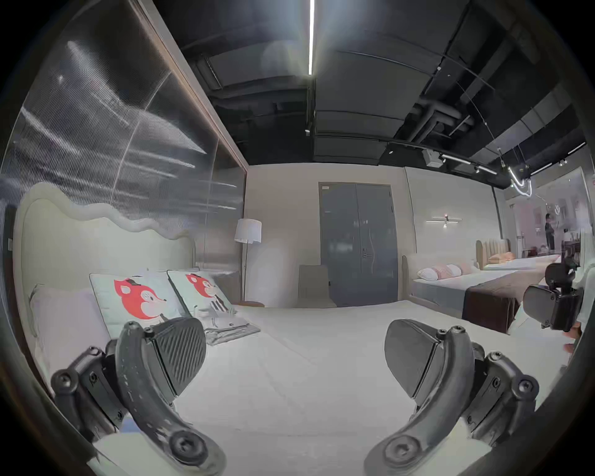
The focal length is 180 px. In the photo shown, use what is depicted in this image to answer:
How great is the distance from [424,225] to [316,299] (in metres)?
2.633

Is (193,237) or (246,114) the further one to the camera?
(246,114)

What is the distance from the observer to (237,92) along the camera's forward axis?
6.931 feet

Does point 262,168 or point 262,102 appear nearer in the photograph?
point 262,102

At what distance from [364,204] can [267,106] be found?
8.671 ft

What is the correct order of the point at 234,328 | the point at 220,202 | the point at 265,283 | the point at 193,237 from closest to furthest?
the point at 234,328 → the point at 193,237 → the point at 220,202 → the point at 265,283

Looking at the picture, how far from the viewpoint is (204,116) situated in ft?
5.227

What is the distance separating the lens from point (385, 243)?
9.659 ft

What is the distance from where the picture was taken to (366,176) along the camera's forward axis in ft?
10.253

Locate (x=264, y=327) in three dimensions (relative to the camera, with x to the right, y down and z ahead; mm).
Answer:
(-192, 517, 918)

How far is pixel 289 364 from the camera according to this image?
543 mm

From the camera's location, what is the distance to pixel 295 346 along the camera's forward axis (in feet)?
2.284

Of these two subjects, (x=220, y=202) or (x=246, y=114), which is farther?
(x=246, y=114)

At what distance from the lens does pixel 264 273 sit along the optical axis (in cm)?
293.3

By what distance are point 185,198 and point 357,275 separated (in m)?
2.767

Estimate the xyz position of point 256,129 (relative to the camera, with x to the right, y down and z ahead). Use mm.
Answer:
(-916, -2417, 3376)

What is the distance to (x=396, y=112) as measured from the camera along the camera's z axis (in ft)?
5.649

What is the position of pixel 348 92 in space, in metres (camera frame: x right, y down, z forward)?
(0.593, -1.703, 1.544)

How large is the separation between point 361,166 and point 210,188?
2.740m

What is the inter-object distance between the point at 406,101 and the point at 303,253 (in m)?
2.793

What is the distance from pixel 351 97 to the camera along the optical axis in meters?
1.630

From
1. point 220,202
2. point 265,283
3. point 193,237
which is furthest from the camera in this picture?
point 265,283

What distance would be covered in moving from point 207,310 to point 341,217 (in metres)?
2.655
